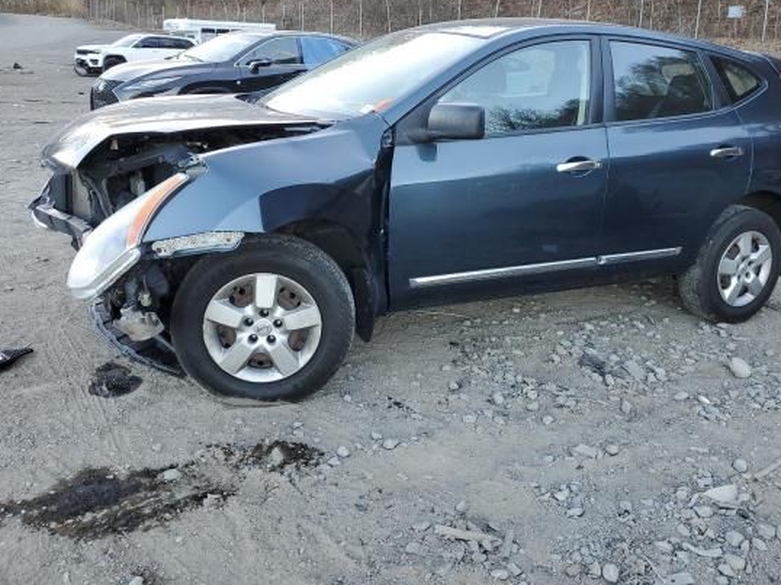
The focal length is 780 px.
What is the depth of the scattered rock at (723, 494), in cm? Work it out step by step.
Opposite edges: (703, 494), (738, 493)
Physical size ≈ 13.9 cm
Size in pixels = √((738 − 703)² + (494 − 493)²) = 35 px
Depth = focal length × physical size / size in pixels = 780 × 13.9 / 35 = 309.8 cm
